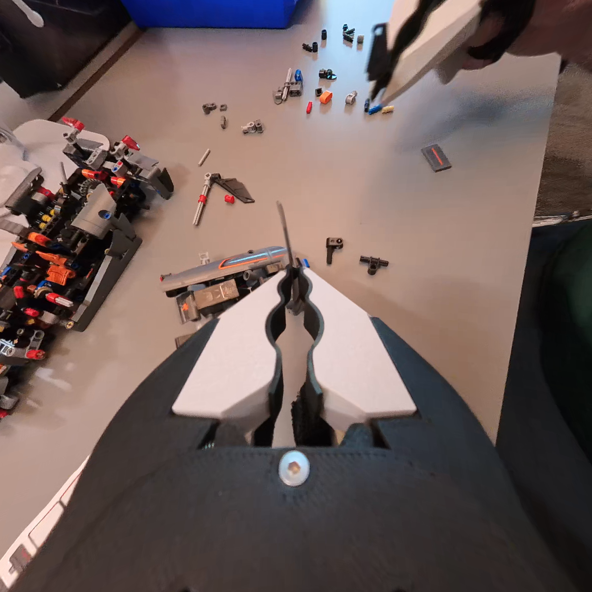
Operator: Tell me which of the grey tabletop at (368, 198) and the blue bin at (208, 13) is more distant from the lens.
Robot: blue bin
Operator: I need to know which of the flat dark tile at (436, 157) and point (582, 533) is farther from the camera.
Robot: flat dark tile at (436, 157)
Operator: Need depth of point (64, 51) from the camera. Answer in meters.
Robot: 0.361
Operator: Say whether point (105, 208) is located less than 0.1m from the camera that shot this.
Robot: no
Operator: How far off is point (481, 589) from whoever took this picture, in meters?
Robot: 0.036
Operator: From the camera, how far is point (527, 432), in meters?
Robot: 0.199
